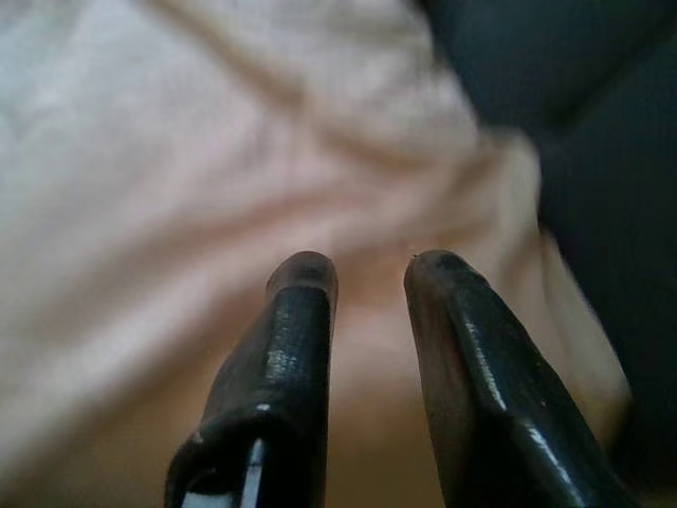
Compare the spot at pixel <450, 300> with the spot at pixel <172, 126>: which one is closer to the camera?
The spot at pixel <450, 300>.
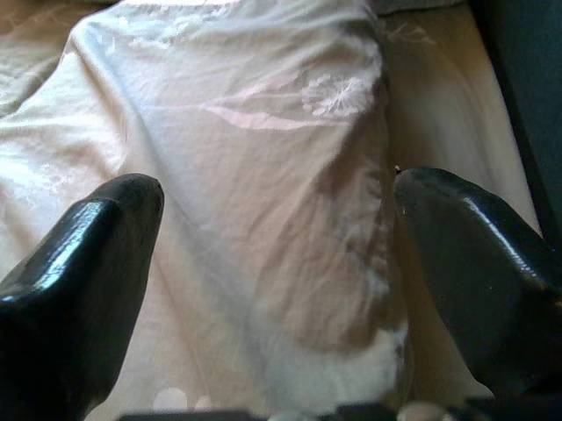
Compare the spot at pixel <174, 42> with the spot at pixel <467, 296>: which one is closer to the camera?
The spot at pixel <467, 296>.
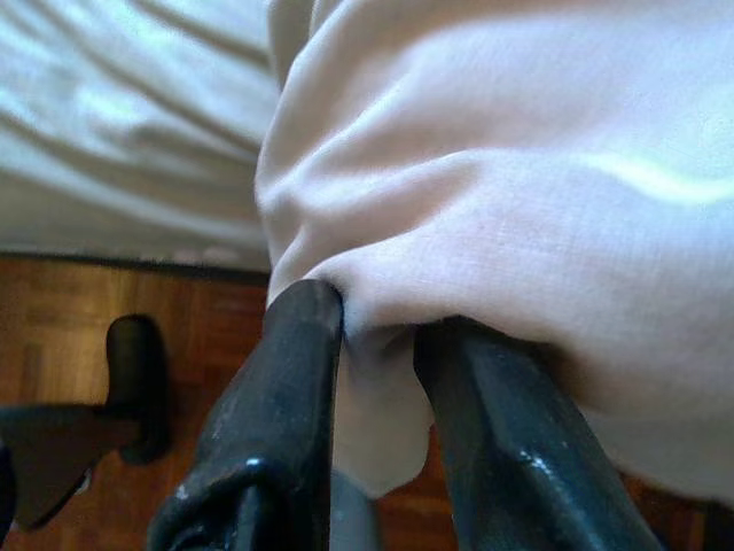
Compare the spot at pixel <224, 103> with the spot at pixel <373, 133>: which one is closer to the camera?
The spot at pixel <373, 133>.
